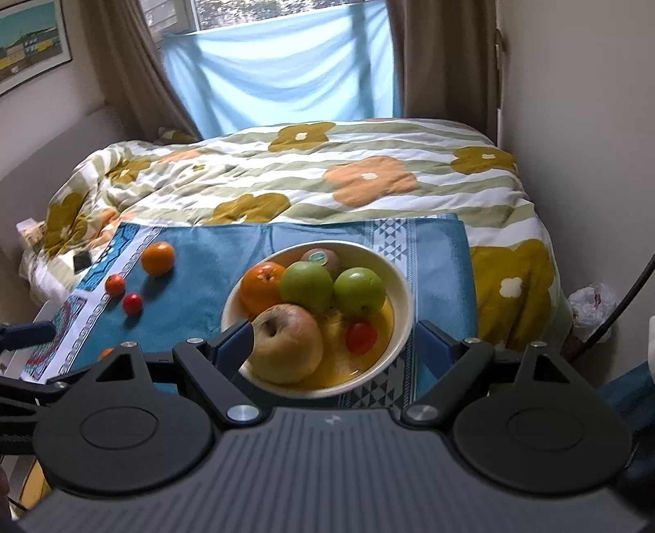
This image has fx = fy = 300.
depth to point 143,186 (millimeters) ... 1118
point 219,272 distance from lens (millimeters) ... 416
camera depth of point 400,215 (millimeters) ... 777
